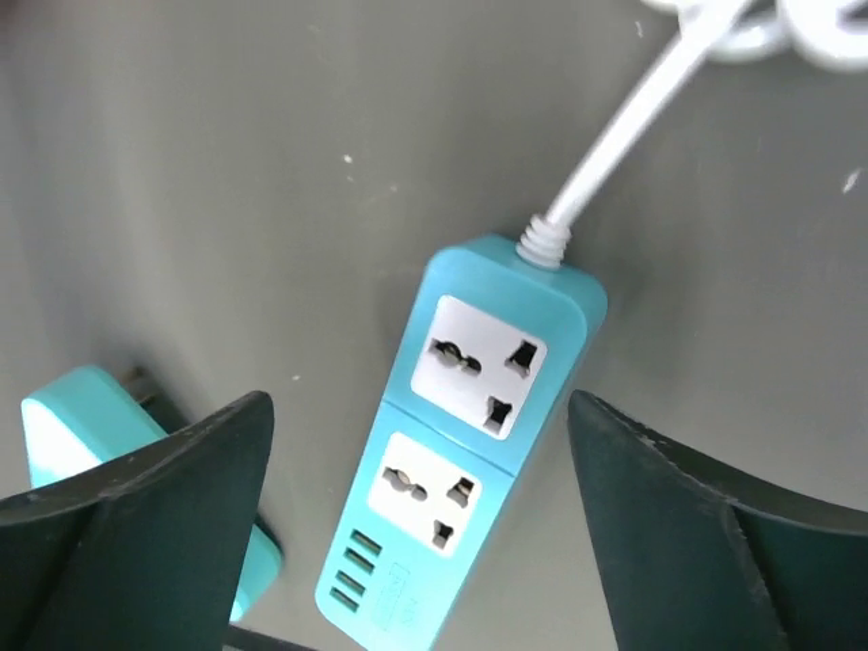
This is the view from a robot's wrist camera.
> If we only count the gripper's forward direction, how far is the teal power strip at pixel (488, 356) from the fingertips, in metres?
0.014 metres.
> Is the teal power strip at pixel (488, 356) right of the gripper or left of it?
Right.
